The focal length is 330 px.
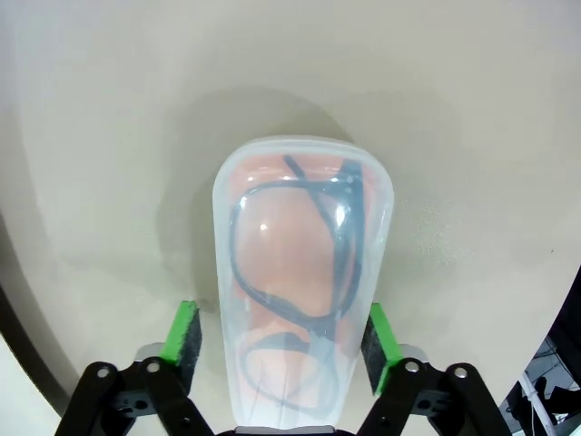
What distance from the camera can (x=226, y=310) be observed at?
130mm

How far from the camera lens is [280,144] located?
109 millimetres

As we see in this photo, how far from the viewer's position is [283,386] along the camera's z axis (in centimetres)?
14.1

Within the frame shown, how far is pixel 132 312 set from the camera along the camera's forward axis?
0.162 metres

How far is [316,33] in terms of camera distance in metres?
0.103

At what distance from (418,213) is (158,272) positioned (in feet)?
0.411

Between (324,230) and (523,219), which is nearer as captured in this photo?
(324,230)

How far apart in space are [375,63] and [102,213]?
13.2 centimetres

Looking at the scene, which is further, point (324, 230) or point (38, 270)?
point (38, 270)

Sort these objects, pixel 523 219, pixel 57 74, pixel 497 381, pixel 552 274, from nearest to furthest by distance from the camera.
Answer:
1. pixel 57 74
2. pixel 523 219
3. pixel 552 274
4. pixel 497 381

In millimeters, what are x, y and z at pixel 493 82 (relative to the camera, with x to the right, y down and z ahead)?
(85, -60, 110)

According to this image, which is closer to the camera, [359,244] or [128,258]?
[359,244]

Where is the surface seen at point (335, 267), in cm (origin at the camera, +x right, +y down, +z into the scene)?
(1.7, 1.6, 12.1)

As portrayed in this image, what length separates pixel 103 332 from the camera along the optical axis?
170 mm

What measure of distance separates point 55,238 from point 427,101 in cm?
18.4

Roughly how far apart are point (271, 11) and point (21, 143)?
127mm

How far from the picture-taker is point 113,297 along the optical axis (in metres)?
0.157

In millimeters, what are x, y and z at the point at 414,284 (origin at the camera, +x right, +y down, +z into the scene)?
(63, 31, 159)

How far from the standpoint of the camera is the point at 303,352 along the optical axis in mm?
133

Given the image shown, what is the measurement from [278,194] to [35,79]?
12.0 cm

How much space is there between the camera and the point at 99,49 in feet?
0.327

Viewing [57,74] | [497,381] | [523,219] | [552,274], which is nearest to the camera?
[57,74]

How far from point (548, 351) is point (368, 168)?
2.031 meters
